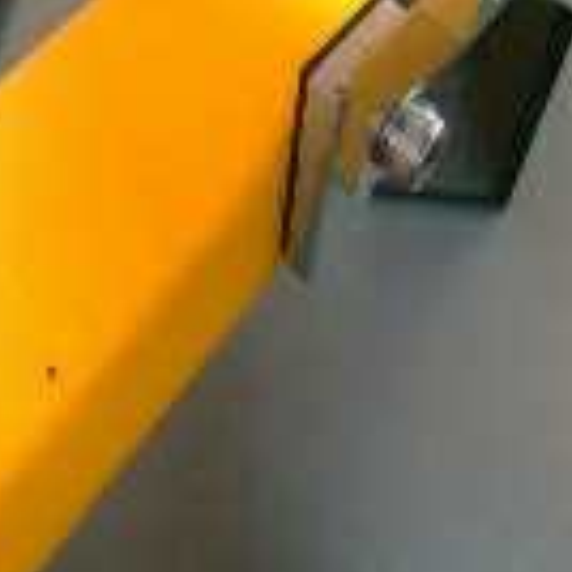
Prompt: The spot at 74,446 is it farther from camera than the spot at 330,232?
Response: No.

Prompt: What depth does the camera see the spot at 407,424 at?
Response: About 22.6 centimeters.

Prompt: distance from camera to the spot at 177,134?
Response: About 12.4 centimeters.

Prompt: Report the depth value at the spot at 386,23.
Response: About 12.5 centimeters.

